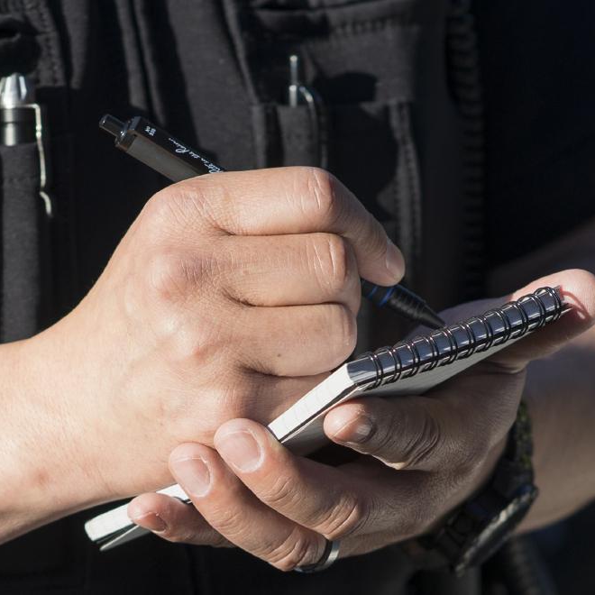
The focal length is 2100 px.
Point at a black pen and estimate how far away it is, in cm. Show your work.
Pixel: (196, 165)
Opposite edges: (102, 119), (439, 326)
Size in the image = √((439 − 102)² + (326 − 119)²) = 395 px
True size ≈ 12.6 cm
Distance from the camera = focal length × true size / size in the image = 2100 × 12.6 / 395 = 67.0 cm
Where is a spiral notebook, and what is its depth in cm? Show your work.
Pixel: (376, 379)
Opposite edges: (86, 530), (557, 292)
Size in the image = √((557 − 86)² + (530 − 292)²) = 528 px
True size ≈ 15.9 cm
Distance from the camera = focal length × true size / size in the image = 2100 × 15.9 / 528 = 63.2 cm
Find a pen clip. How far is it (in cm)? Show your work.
Pixel: (311, 105)
Opposite edges: (290, 55), (325, 167)
Size in the image = √((325 − 290)² + (167 − 55)²) = 117 px
True size ≈ 4.2 cm
Distance from the camera = focal length × true size / size in the image = 2100 × 4.2 / 117 = 75.4 cm
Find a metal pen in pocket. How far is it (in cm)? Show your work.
Pixel: (23, 124)
Opposite edges: (8, 76), (50, 215)
Size in the image = √((50 − 8)² + (215 − 76)²) = 145 px
True size ≈ 4.9 cm
Distance from the camera = focal length × true size / size in the image = 2100 × 4.9 / 145 = 71.0 cm
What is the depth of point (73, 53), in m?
0.723
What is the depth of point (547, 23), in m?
0.851
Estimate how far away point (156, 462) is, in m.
0.651
